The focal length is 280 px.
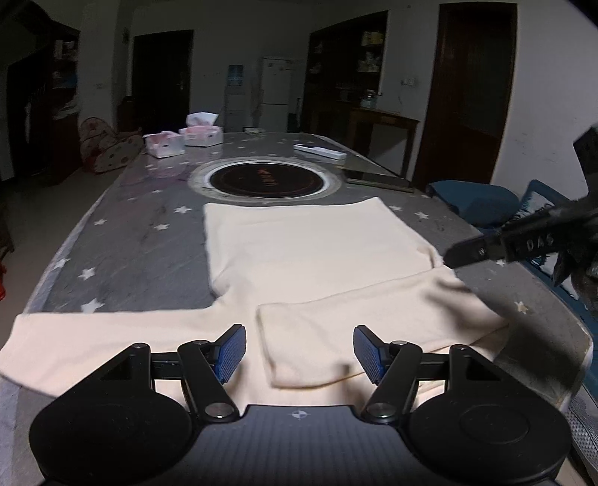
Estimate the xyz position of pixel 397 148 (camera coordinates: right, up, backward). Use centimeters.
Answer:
(100.4, 119.5, -260.4)

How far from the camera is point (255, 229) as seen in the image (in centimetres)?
34.3

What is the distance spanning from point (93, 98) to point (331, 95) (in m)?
3.600

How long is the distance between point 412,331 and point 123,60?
195.50 inches

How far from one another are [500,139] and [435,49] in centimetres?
109.6

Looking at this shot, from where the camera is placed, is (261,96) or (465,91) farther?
(261,96)

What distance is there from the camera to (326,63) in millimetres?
3611

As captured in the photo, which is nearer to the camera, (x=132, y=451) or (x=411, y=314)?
(x=132, y=451)

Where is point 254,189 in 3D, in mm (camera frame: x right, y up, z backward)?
(-86, 136, -497)

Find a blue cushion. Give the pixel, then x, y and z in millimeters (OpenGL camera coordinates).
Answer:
(475,202), at (849, 296, -1140)

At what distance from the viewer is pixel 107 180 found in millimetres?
2358

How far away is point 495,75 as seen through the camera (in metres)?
1.387

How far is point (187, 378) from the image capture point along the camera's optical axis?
73 mm

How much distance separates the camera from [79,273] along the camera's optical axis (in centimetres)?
24.9

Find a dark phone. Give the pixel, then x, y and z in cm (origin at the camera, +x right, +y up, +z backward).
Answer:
[378,178], at (17.5, 19.3, -59.5)

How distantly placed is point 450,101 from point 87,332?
2764 millimetres

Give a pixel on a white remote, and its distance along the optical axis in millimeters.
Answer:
[318,151], 752 millimeters

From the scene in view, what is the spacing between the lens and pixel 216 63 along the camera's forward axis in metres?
3.591

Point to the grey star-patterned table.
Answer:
(142, 239)

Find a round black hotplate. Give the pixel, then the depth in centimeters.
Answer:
(267, 181), 54.0 centimeters

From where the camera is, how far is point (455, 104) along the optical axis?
1934 mm

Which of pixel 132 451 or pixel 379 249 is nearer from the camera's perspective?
pixel 132 451
